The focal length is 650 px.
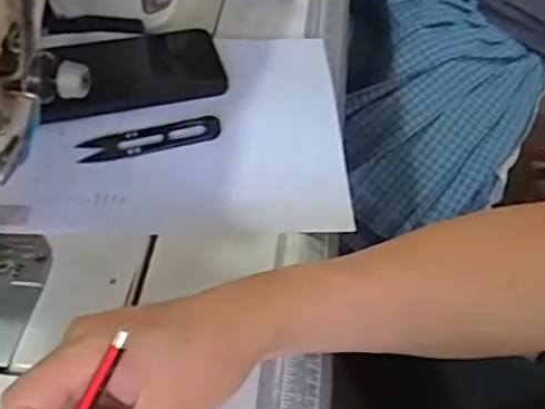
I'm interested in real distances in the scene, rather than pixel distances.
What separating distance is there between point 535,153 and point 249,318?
1359 millimetres

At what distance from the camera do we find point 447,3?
939 mm

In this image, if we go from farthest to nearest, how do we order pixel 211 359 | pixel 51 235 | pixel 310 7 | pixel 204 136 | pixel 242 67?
pixel 310 7 → pixel 242 67 → pixel 204 136 → pixel 51 235 → pixel 211 359

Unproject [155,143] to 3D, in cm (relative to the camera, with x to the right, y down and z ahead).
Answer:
(-8.3, -4.3, 47.0)

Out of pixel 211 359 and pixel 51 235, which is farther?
pixel 51 235

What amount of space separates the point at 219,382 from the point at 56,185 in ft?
0.69

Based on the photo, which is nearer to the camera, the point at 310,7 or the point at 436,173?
the point at 310,7

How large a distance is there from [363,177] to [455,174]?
0.390 feet

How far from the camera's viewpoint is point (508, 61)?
36.28 inches

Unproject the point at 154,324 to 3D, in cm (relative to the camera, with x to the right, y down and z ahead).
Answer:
(-5.4, 5.6, 30.0)

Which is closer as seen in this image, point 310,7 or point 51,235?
point 51,235

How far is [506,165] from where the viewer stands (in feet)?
2.81

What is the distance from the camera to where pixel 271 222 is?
17.15 inches

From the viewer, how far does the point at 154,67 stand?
592 millimetres

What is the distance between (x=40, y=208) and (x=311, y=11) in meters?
0.34

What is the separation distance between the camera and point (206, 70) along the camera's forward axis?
60.1 cm

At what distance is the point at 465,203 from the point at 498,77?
19.7 centimetres

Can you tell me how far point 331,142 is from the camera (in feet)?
1.52

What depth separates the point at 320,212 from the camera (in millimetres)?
434

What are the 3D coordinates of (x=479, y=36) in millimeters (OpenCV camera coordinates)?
(297, -239, 927)

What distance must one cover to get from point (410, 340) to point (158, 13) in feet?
1.16

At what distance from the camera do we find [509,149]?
2.805 feet

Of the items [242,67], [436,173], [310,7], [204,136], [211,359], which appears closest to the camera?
[211,359]
